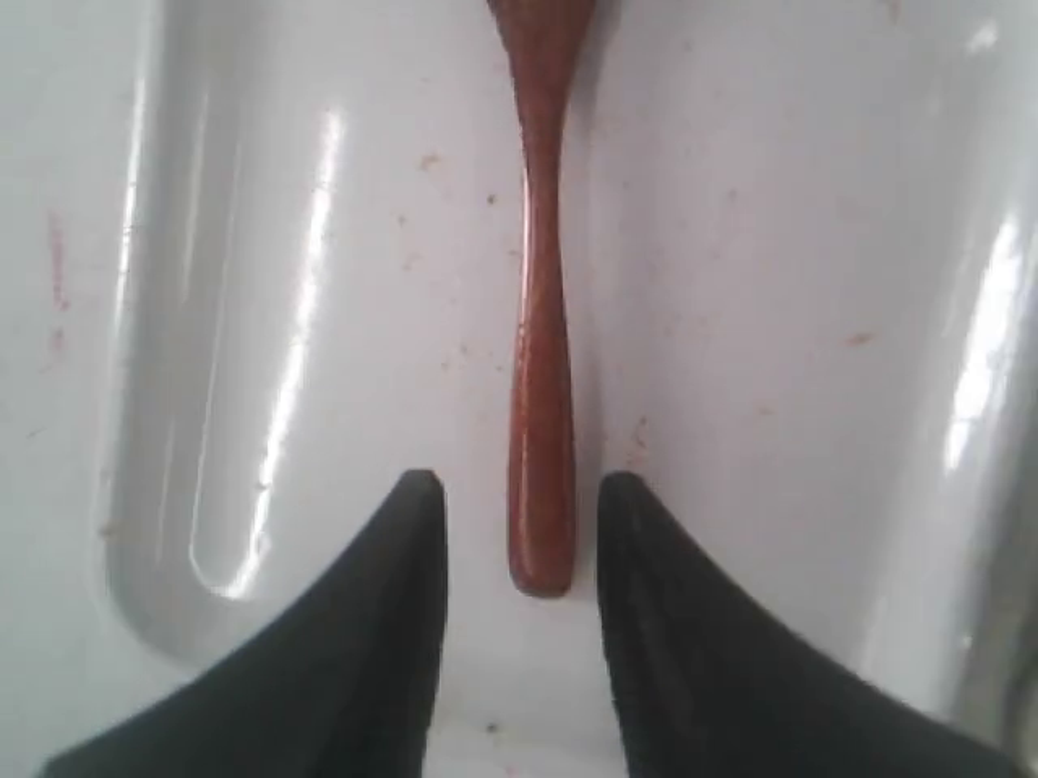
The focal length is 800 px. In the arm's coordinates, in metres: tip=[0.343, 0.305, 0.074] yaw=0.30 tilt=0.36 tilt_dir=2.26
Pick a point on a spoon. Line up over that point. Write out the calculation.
Spoon: pixel (542, 31)
Spot straight below the gripper: (535, 516)
Error right in the picture ~ 0.000 m
Error up in the picture ~ 0.093 m
Picture right, in the arm's axes = (cos(yaw), sin(yaw)) = (cos(0.30), sin(0.30)) = (0.955, 0.296)
Picture up, in the arm's axes = (-sin(yaw), cos(yaw)) = (-0.296, 0.955)
Move = error right * picture right + error up * picture up = 0.000 * (0.955, 0.296) + 0.093 * (-0.296, 0.955) = (-0.028, 0.089) m
Target = tip + move = (0.343, 0.305) + (-0.028, 0.089) = (0.315, 0.394) m
Distance to move = sqrt((-0.028)**2 + 0.089**2) = 0.093 m
Lined up to begin with (within 0.02 m)? 0.093 >= 0.02, so no
